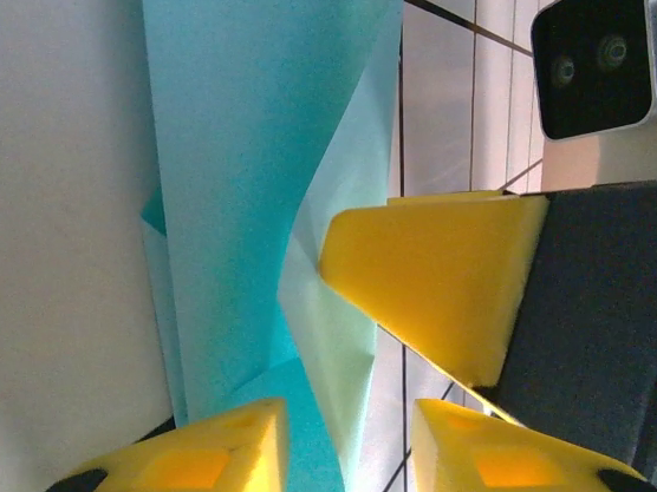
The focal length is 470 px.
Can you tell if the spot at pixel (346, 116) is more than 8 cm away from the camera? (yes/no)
Yes
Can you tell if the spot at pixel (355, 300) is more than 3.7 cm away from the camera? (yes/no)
Yes
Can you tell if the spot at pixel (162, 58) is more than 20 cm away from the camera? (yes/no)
No
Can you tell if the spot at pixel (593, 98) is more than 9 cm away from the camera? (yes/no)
Yes
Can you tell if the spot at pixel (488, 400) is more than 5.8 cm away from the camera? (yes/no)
Yes
